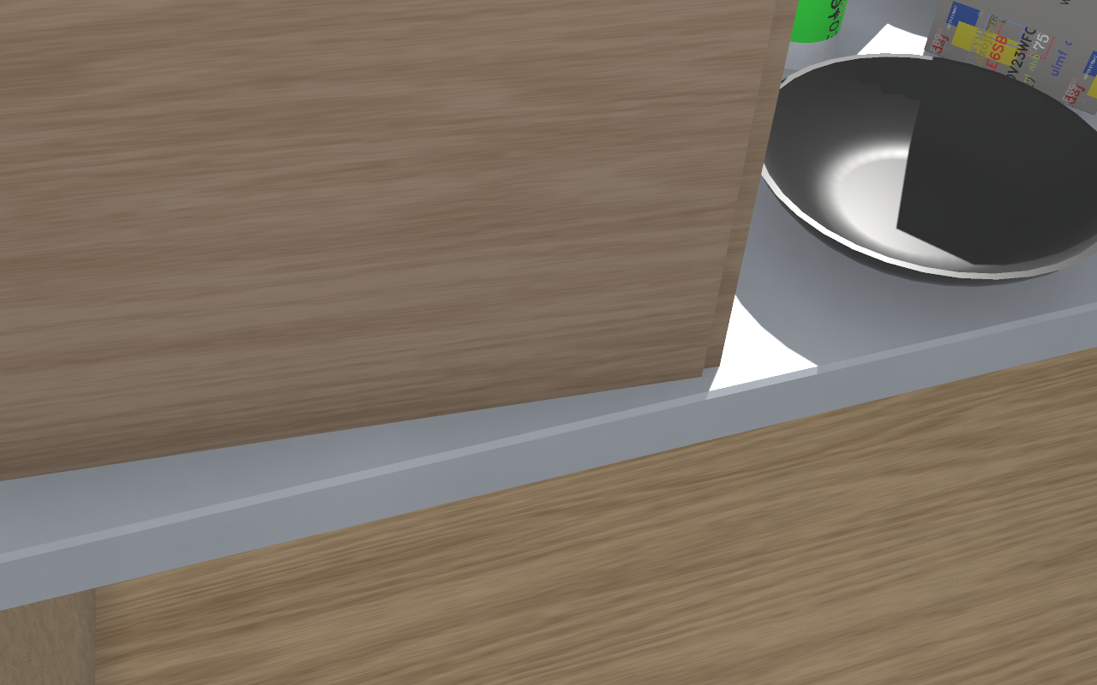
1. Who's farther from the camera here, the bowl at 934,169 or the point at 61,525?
Comparing how far the bowl at 934,169 and the point at 61,525 are from the camera, the farther is the bowl at 934,169.
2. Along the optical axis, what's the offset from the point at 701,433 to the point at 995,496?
Relative to the camera, the point at 995,496 is deeper than the point at 701,433 by 0.808m.
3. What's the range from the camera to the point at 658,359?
The picture puts the point at 658,359 at a depth of 0.345m.
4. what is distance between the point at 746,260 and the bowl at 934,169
The actual distance between the point at 746,260 and the bowl at 934,169 is close to 0.105m.
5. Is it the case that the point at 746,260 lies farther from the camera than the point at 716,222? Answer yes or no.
Yes
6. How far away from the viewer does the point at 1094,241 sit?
The point at 1094,241 sits 0.366m from the camera.
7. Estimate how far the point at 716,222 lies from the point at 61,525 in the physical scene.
The point at 61,525 and the point at 716,222 are 0.226m apart.
